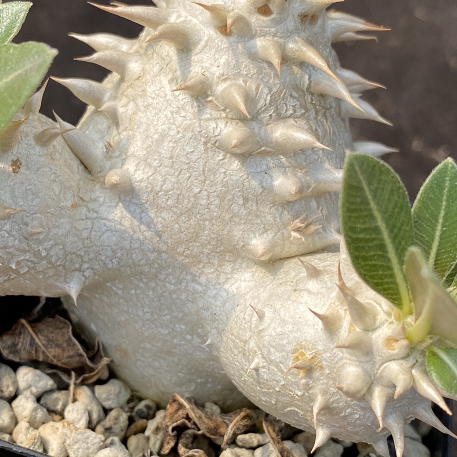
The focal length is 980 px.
What's your best estimate of how long the green leaf @ column 376, row 226 is? Tell me briefly. Maybe 1.2 in.
The conical spine @ column 138, row 14, length end to end? Tell me briefly. About 0.7 in, I think.
gripper aperture needed for the fallen dead leaf @ column 201, row 423? Tell me briefly. 0.4 in, roughly.
Estimate the green leaf @ column 376, row 226's real width, not how big it looks in the image. Tell me briefly. 0.5 in, roughly.
the depth at the fallen dead leaf @ column 201, row 423? Tell me briefly. 9.0 in, roughly.
